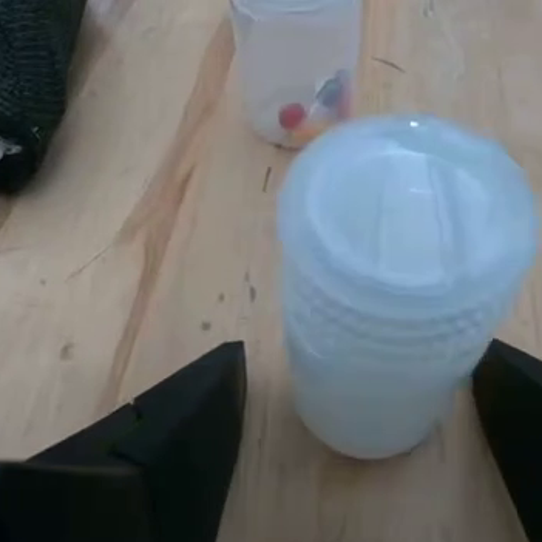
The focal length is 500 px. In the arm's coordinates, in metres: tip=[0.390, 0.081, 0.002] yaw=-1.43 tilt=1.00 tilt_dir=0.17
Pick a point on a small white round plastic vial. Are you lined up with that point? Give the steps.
Small white round plastic vial: pixel (403, 280)
Going straight down, the gripper lands at: (358, 360)
Error right in the picture ~ 0.003 m
Error up in the picture ~ -0.016 m (as if seen from straight overhead; perspective puts the point's pixel above the landing spot)
Picture right, in the arm's axes = (cos(yaw), sin(yaw)) = (cos(-1.43), sin(-1.43)) = (0.140, -0.990)
Picture up, in the arm's axes = (-sin(yaw), cos(yaw)) = (0.990, 0.140)
Move = error right * picture right + error up * picture up = 0.003 * (0.140, -0.990) + (-0.016) * (0.990, 0.140) = (-0.015, -0.005) m
Target = tip + move = (0.390, 0.081) + (-0.015, -0.005) = (0.375, 0.076) m
Length of the move = sqrt((-0.015)**2 + (-0.005)**2) = 0.016 m
Lined up (within 0.02 m)? 0.016 < 0.02, so yes
